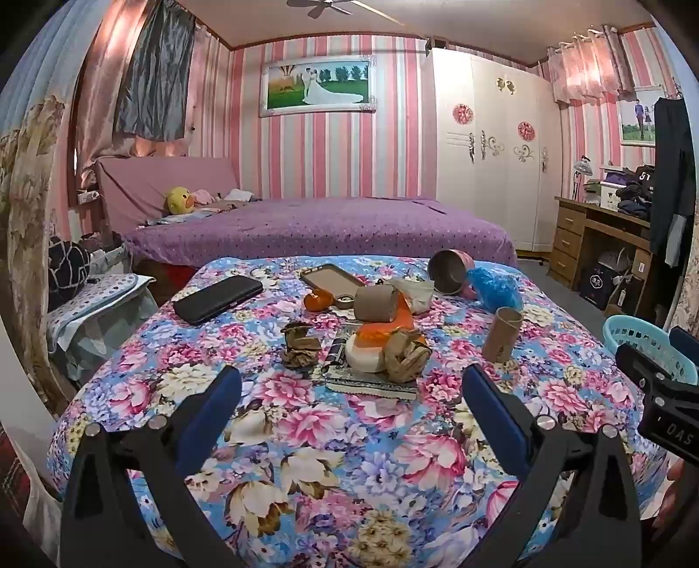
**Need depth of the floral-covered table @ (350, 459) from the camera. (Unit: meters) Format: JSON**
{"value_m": 0.176}

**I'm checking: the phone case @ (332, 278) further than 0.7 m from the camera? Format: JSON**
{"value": false}

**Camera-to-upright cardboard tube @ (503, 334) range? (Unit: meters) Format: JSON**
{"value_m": 0.262}

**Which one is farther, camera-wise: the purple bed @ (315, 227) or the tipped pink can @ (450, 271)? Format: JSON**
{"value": "purple bed"}

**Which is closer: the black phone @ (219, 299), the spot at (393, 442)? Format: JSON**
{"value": "spot at (393, 442)"}

